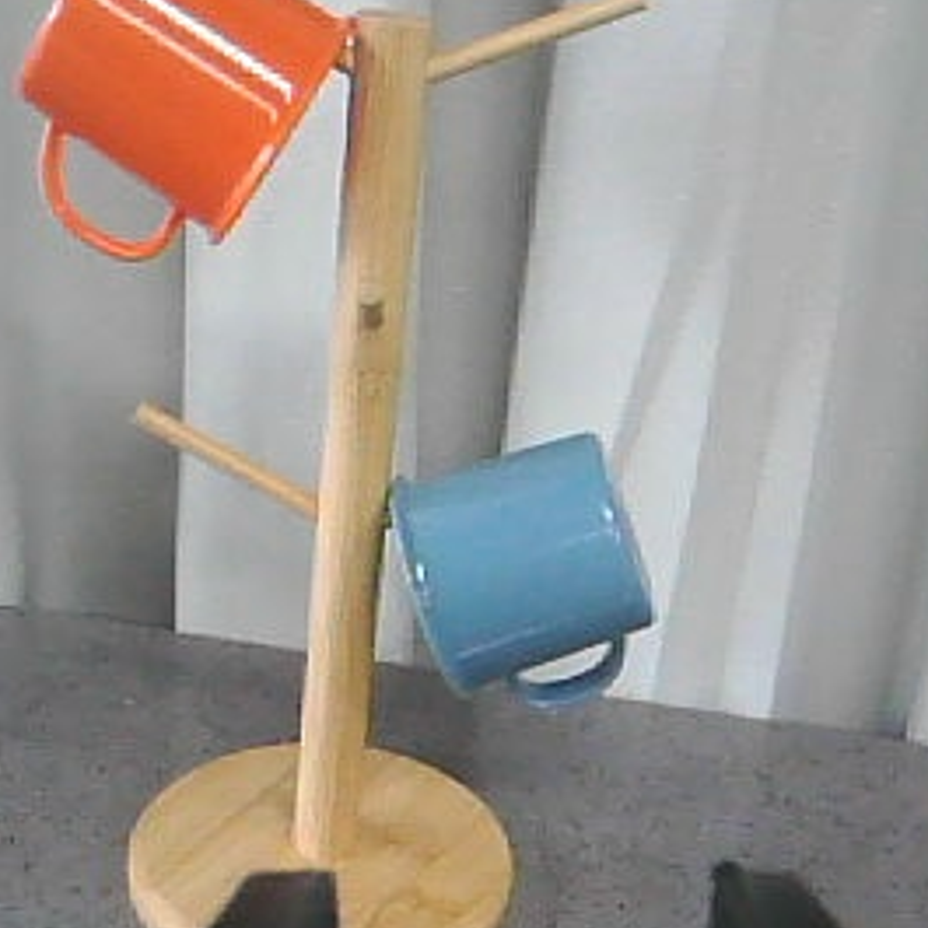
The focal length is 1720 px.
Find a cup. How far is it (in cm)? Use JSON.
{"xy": [183, 61], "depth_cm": 46.0}
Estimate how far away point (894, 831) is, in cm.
66.9
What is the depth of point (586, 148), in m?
0.638
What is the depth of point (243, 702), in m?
0.701
